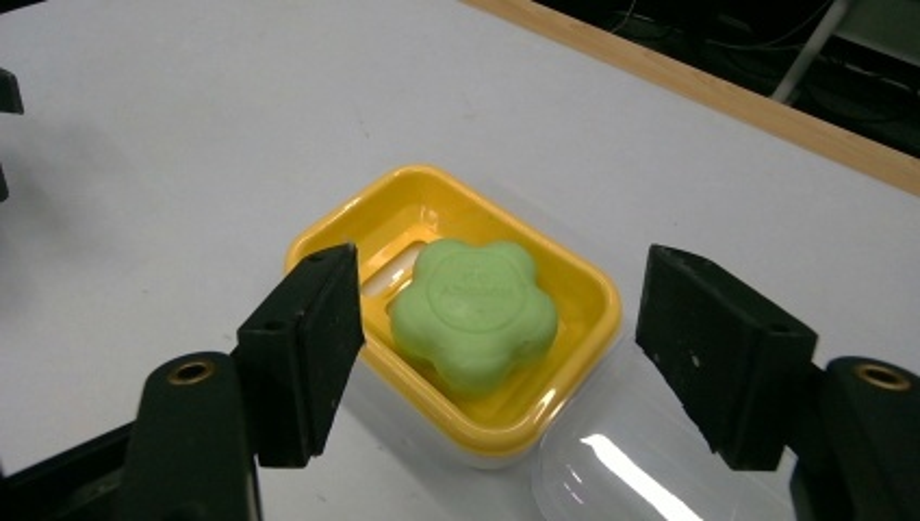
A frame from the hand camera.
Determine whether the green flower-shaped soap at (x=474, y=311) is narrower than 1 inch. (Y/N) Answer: N
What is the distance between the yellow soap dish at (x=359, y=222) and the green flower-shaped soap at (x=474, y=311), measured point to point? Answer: roughly 82 millimeters
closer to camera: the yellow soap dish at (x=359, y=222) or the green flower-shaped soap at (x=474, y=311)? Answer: The green flower-shaped soap, it seems.
